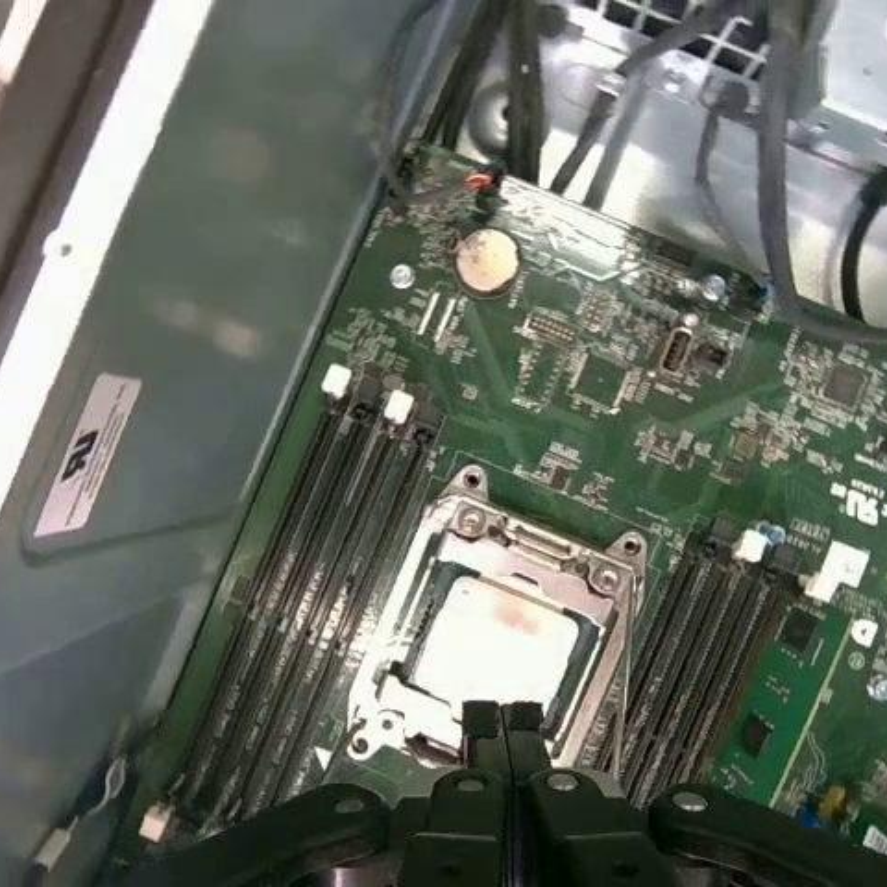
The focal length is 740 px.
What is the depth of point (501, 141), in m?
0.252
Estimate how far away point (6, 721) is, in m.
0.139
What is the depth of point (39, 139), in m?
0.089
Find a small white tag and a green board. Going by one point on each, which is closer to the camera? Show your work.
Small white tag: pixel (91, 444), depth ≈ 12.7 cm
Green board: pixel (782, 425), depth ≈ 23.6 cm
Comparison: 12.7 < 23.6
Closer to the camera: small white tag
